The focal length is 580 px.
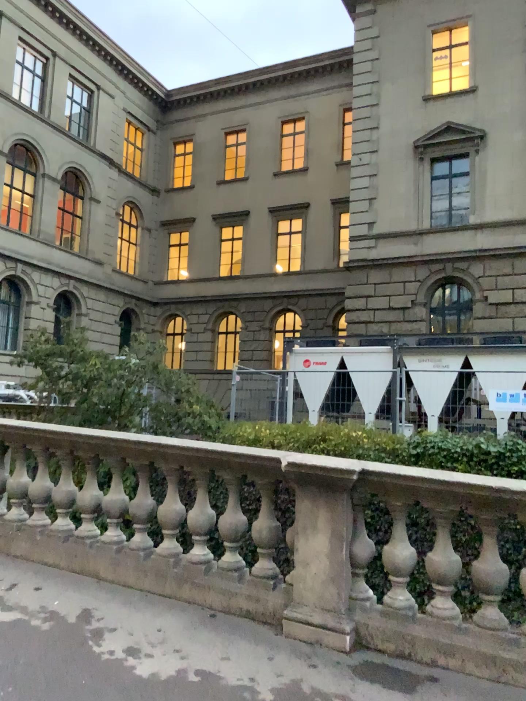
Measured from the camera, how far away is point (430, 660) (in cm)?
325

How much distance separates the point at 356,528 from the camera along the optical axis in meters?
3.59

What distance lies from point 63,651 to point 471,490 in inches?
93.5

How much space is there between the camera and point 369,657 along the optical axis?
3.30 metres

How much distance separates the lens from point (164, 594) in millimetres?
3953

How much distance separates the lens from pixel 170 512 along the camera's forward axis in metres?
4.17

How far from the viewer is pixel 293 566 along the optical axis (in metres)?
3.62

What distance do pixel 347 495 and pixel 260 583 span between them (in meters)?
0.86

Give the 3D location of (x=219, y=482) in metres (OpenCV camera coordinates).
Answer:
(-0.30, 0.97, 4.09)

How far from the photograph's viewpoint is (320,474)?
3568 mm

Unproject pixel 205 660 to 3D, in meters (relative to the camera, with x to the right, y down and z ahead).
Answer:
(-0.30, 1.71, 3.14)

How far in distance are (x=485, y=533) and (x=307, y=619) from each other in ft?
3.79

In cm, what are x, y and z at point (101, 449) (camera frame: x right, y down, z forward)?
(-123, 81, 447)

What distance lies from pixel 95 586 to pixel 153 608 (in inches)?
21.7

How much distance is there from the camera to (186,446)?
13.5ft

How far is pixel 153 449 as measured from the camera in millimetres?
4223
